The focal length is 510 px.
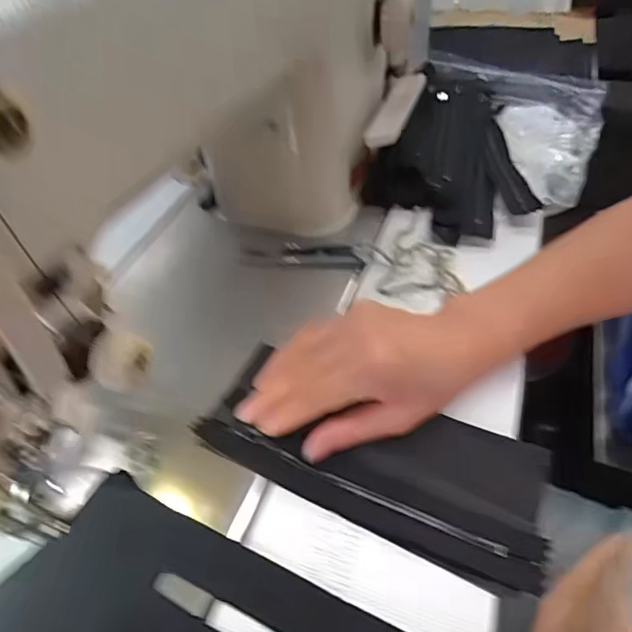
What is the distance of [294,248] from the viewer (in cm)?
40.1

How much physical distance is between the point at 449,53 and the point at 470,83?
4.5 centimetres

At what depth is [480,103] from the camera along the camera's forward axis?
1.757 ft

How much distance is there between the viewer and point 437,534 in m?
0.25

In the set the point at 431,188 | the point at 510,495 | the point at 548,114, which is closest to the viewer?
the point at 510,495

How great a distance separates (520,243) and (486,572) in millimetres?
253

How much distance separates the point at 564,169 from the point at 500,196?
0.215 ft

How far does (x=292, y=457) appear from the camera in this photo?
28.3cm

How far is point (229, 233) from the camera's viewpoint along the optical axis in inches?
17.37

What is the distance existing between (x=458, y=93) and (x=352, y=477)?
439 mm

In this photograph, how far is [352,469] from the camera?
0.28m

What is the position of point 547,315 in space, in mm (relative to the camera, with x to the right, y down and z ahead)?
(140, -1, 311)

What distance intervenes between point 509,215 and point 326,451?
0.25m

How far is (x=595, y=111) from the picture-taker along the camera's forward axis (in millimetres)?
530

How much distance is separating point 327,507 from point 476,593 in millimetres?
79

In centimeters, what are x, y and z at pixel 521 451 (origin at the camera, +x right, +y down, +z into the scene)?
(11.2, 7.4, 28.0)

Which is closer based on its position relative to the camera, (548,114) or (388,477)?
(388,477)

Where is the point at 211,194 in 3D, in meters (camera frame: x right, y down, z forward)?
(-0.090, -0.104, 0.442)

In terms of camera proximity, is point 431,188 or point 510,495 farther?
point 431,188

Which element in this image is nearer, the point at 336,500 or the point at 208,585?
the point at 208,585

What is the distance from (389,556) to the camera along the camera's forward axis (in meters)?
0.25

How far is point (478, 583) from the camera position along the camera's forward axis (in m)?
0.24

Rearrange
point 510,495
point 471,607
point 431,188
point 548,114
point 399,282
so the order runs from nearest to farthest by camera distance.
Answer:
point 471,607
point 510,495
point 399,282
point 431,188
point 548,114
